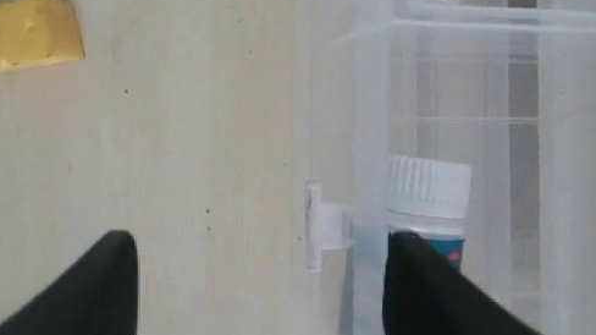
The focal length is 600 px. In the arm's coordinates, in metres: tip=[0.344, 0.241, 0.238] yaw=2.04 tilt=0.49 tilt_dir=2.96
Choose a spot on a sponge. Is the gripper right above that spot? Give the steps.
Sponge: at (31, 31)
Spot straight below the gripper: (133, 173)
Offset right in the picture ≈ -0.056 m
Offset up in the picture ≈ 0.075 m
Picture right, in the arm's axes = (cos(yaw), sin(yaw)) = (cos(2.04), sin(2.04)) = (-0.452, 0.892)
Picture up, in the arm's axes = (-sin(yaw), cos(yaw)) = (-0.892, -0.452)
Move = offset right × picture right + offset up × picture up = -0.056 × (-0.452, 0.892) + 0.075 × (-0.892, -0.452) = (-0.042, -0.084) m
Target = tip + move = (0.344, 0.241) + (-0.042, -0.084) = (0.302, 0.157) m
Distance to move = √((-0.042)² + (-0.084)²) = 0.094 m
Lined up (within 0.02 m)? 0.094 ≥ 0.02, so no
